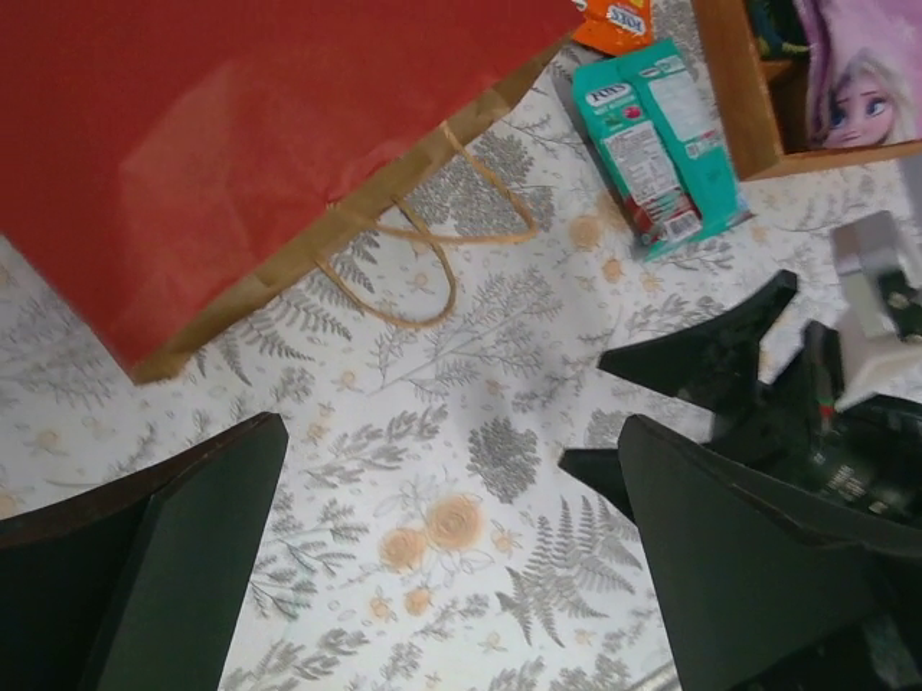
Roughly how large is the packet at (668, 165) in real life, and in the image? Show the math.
Real size ~ 16.8 cm
Endpoints: (619, 58), (702, 239)
Apparent size = sqrt((702 - 619)**2 + (239 - 58)**2) = 199 px
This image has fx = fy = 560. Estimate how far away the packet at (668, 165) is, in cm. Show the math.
Depth = focal length * real size / apparent size = 560 * 16.8 / 199 = 47.3 cm
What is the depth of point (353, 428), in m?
0.383
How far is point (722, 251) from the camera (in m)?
0.509
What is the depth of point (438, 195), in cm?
41.8
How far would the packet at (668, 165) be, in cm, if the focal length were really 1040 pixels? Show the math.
Depth = focal length * real size / apparent size = 1040 * 16.8 / 199 = 87.8 cm
